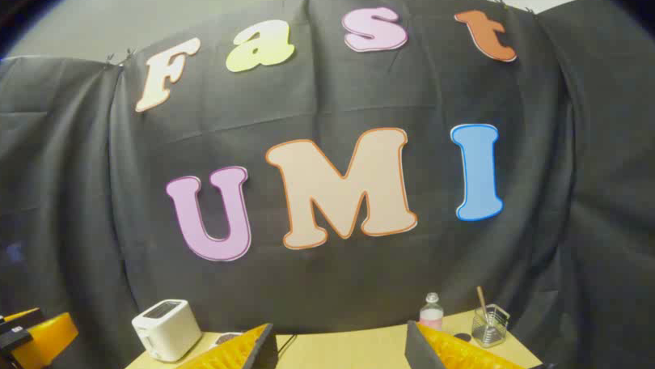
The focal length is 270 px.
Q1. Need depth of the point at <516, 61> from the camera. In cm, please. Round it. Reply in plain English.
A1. From the lens, the point at <516, 61> is about 67 cm away.

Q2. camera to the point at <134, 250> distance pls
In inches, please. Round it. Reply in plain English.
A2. The point at <134, 250> sits 28 in from the camera.

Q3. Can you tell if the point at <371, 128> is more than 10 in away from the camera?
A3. yes

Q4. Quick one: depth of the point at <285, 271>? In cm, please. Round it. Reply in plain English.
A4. The camera sees the point at <285, 271> at a depth of 70 cm.

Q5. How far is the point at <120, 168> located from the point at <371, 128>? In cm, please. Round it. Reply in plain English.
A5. The straight-line distance between the point at <120, 168> and the point at <371, 128> is 86 cm.

